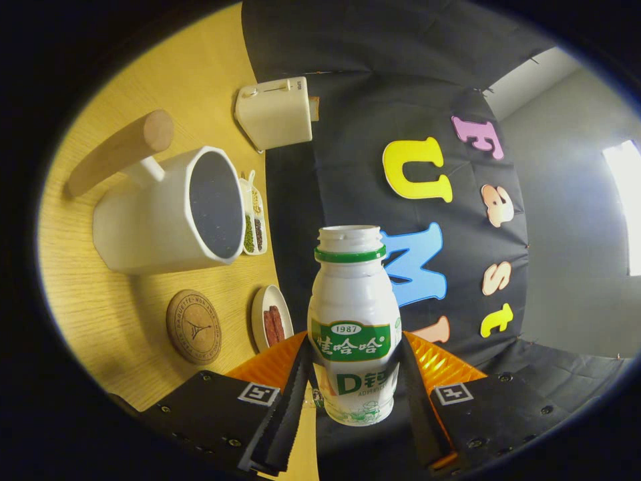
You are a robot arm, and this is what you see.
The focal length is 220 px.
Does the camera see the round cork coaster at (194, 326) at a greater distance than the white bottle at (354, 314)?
Yes
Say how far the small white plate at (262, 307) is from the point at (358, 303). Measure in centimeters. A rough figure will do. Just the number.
27
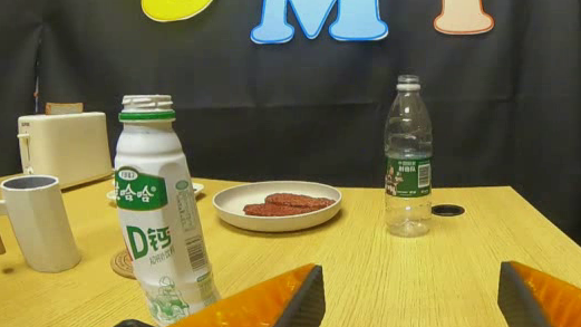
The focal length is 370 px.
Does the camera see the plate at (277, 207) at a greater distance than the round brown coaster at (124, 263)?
Yes
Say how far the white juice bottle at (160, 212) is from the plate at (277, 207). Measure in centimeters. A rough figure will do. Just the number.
33
